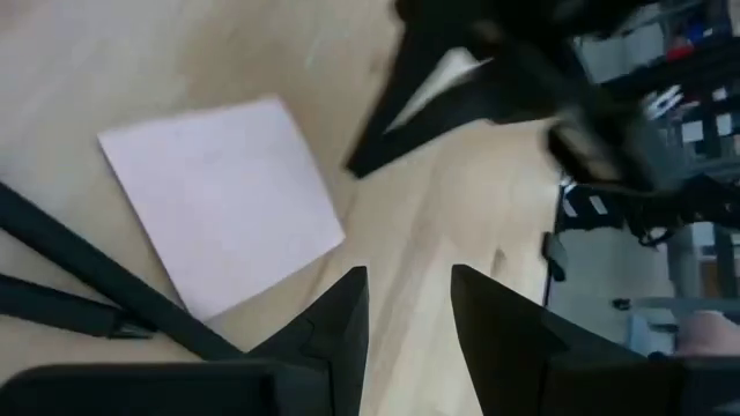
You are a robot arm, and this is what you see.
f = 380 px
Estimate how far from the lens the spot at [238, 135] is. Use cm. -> About 16.2 cm.
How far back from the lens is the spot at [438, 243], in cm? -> It's 24.8 cm away.
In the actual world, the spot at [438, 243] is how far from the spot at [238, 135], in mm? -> Somewhere around 144 mm.
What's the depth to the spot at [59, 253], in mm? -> About 114 mm from the camera.
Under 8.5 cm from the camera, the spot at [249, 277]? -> no
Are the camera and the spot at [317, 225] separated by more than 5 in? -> yes
